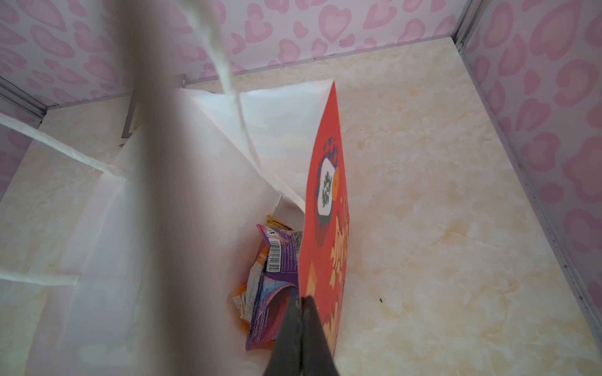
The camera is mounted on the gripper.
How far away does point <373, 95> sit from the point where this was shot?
About 45.6cm.
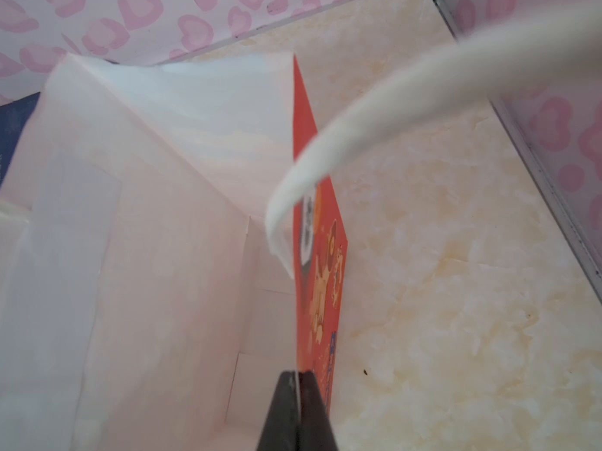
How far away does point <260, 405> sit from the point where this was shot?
About 30.2cm.
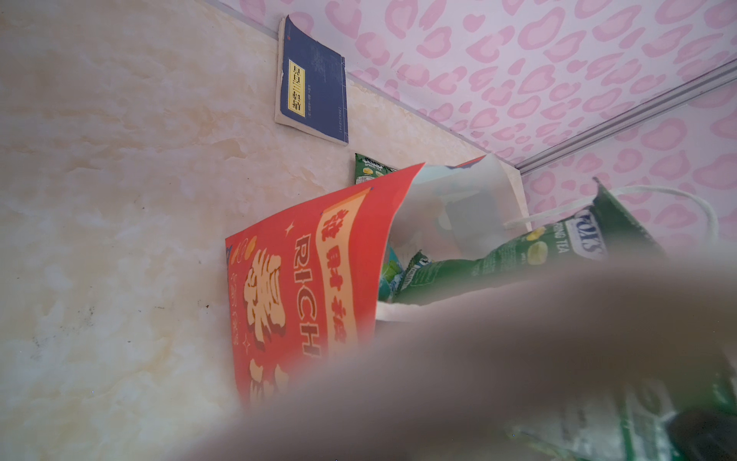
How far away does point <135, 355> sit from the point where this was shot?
About 25.3cm.
